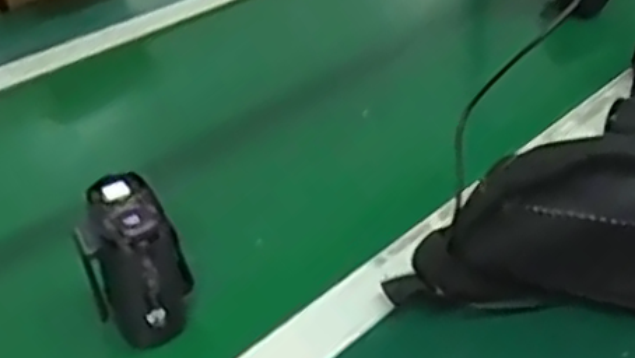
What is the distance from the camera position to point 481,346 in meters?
0.502

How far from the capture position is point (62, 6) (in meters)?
0.984

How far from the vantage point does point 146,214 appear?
1.658 feet

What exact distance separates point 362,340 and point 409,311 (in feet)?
0.108

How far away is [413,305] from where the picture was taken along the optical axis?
0.525 meters

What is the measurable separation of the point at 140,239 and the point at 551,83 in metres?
0.534

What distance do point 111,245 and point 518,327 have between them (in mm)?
236

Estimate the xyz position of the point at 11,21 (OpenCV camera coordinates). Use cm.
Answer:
(-31.8, -16.7, 95.8)

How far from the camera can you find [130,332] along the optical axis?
53.6cm

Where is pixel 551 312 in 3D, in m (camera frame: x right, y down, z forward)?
(0.142, 0.081, 0.521)

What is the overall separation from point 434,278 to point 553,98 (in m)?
0.432

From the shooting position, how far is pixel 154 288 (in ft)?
1.677

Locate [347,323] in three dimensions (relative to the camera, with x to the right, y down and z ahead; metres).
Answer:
(0.019, 0.085, 0.524)

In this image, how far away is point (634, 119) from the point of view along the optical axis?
60.0 centimetres

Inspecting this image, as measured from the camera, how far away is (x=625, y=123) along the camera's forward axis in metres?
0.602

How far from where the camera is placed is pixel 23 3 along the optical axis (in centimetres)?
95.4
